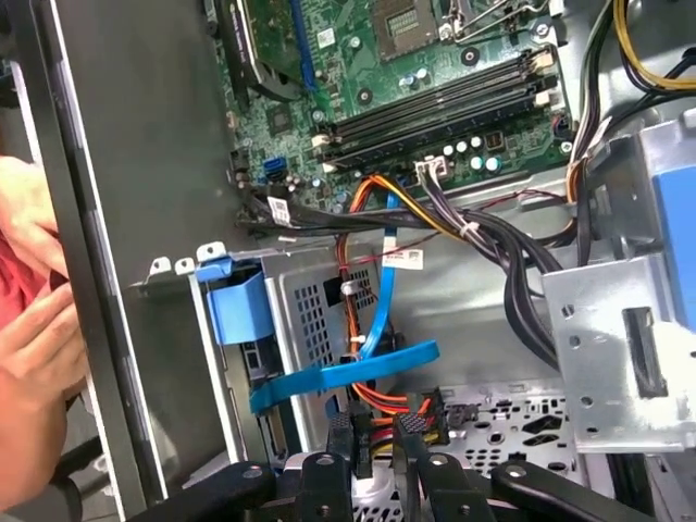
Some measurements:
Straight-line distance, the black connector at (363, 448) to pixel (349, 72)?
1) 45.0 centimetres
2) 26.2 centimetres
2
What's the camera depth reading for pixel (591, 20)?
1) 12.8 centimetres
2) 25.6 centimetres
2
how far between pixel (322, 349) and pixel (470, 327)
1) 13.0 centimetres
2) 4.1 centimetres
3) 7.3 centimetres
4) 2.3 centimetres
1
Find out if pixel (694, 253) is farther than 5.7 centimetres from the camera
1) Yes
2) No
1
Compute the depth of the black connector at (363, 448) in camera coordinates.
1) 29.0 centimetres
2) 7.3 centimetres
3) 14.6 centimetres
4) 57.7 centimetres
3
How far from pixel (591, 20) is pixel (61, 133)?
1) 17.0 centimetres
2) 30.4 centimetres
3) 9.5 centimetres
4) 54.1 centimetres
2
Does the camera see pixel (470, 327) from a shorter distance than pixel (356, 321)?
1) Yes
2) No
2
